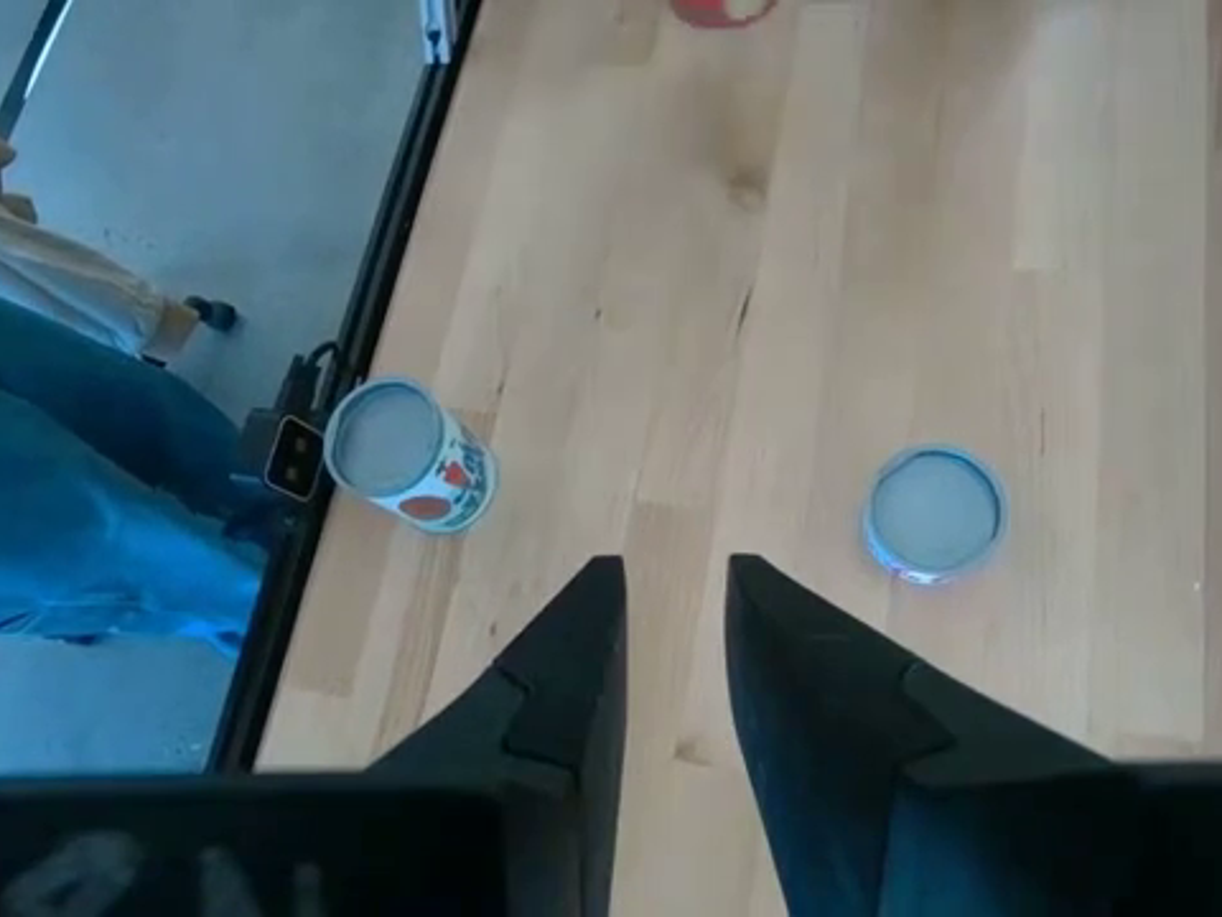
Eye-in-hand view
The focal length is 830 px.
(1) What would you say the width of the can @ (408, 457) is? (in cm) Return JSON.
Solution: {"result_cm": 6.0}
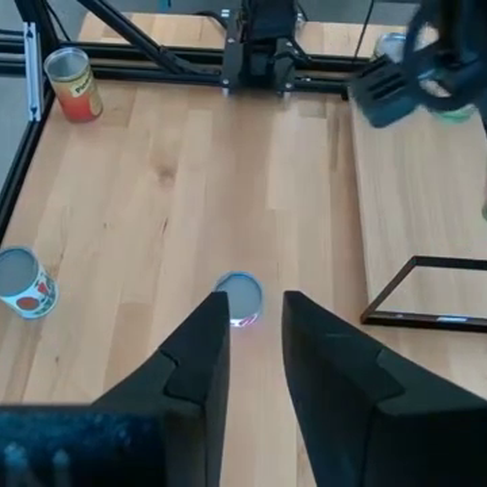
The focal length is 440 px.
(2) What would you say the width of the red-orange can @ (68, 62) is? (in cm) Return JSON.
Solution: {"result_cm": 6.1}
